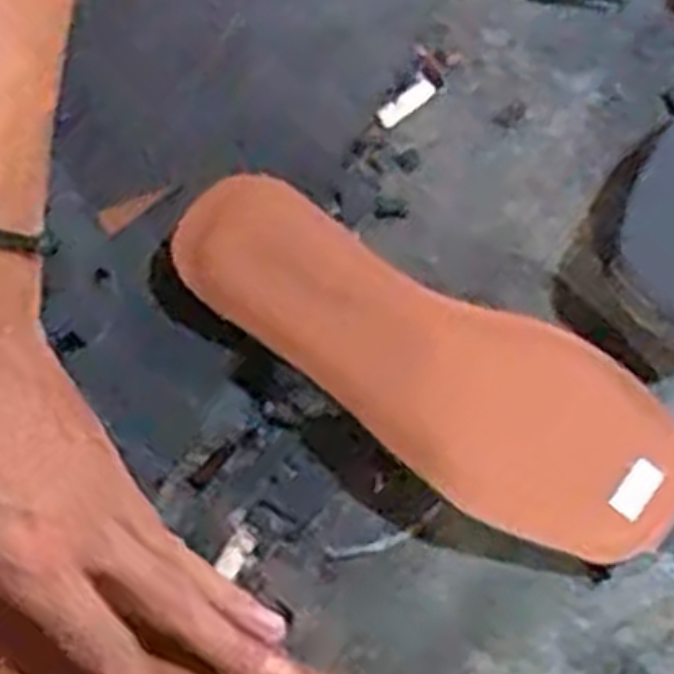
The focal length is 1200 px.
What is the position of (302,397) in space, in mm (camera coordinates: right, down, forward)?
(-15, 27, 532)

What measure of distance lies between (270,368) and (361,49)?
0.17m

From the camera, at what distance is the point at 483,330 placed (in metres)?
0.52

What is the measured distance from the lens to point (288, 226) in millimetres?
524

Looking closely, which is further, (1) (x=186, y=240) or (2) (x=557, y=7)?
(2) (x=557, y=7)

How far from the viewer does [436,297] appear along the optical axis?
524 mm

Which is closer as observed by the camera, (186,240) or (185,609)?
(185,609)

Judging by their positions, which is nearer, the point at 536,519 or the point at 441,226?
the point at 536,519

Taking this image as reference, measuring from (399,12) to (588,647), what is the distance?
0.32m

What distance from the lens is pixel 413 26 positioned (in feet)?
1.98

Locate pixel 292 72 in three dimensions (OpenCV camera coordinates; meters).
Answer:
(-0.021, -0.127, 0.581)

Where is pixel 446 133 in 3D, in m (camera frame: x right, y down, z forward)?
(0.053, -0.099, 0.585)

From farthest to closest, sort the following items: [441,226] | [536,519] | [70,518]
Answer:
[441,226]
[536,519]
[70,518]

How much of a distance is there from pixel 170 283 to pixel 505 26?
217mm

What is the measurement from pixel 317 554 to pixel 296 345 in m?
0.09

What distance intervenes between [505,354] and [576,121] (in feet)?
0.45

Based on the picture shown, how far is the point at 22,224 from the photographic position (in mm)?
388

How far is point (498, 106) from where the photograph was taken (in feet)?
1.93

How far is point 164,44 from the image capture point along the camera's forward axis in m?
0.57

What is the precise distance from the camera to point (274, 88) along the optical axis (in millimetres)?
574

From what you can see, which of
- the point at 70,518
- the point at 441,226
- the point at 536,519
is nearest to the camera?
the point at 70,518

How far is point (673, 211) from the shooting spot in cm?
55.3

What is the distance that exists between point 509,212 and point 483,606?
7.20 inches
